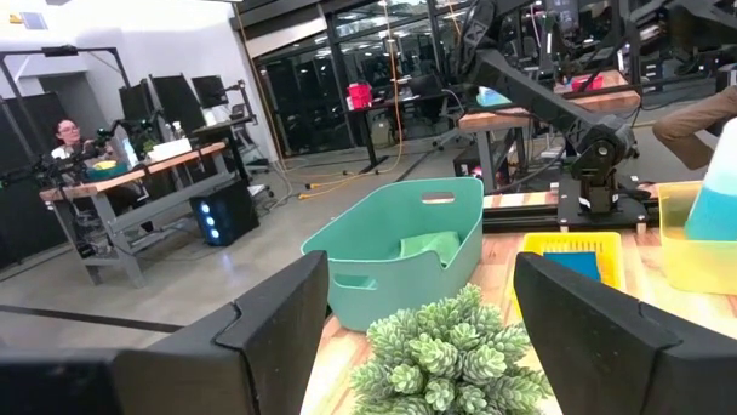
Under 400 mm from my fingertips to the basket at (381,283)? (yes/no)
yes
